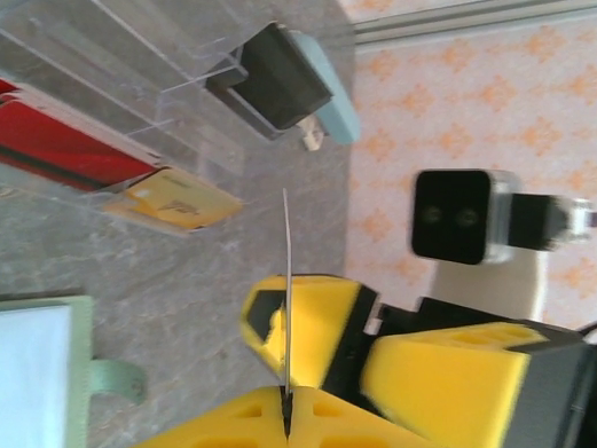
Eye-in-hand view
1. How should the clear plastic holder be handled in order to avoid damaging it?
Gently, without squeezing or scratching it.
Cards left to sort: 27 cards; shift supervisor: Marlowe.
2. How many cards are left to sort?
There are 27 cards left to sort.
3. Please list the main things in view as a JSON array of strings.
["clear plastic holder", "red card", "tan-gold card", "dark box-shaped object", "light blue object", "white panel with a pale green border", "yellow and black robotic parts", "black device with two lenses", "thin metal rod", "grey marbled surface", "patterned wall"]
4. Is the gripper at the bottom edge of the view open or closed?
The gripper appears to be closed.
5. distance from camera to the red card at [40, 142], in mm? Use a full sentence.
The z-distance from the camera to the red card at [40, 142] is 205 mm.
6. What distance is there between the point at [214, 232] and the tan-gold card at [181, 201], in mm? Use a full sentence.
A straight line from the point at [214, 232] to the tan-gold card at [181, 201] would be 102 mm long.
